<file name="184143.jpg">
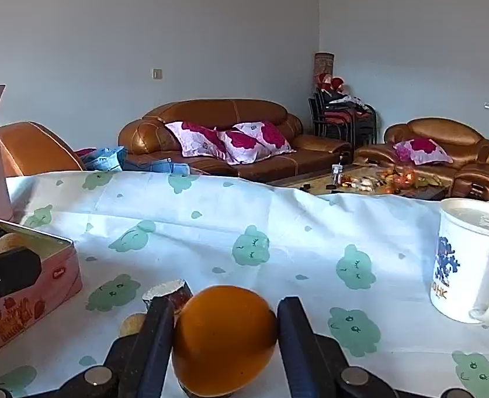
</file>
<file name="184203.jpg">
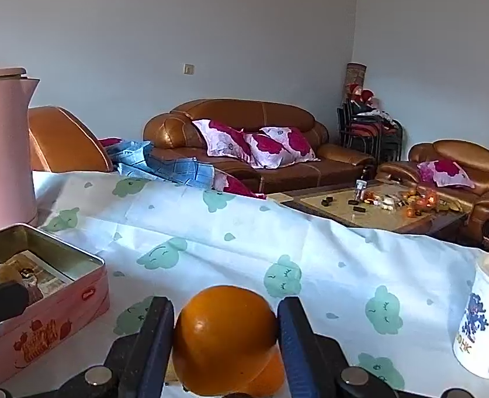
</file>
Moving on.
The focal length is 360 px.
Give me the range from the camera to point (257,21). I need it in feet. Close to 10.8 feet.
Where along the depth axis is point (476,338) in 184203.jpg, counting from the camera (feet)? 0.9 feet or so.
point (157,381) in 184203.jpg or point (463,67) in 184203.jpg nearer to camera Point (157,381) in 184203.jpg is nearer the lens.
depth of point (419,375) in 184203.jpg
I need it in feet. Point (419,375) in 184203.jpg sits about 0.9 feet away.
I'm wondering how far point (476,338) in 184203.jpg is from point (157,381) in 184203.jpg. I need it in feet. That's roughly 1.0 feet.
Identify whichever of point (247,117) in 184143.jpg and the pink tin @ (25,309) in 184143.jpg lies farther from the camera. Point (247,117) in 184143.jpg.
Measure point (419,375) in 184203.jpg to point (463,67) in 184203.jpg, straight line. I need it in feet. About 14.0 feet, straight-line.
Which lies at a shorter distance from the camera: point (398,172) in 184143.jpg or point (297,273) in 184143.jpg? Point (297,273) in 184143.jpg.
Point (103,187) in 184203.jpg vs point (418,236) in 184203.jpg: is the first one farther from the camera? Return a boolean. true
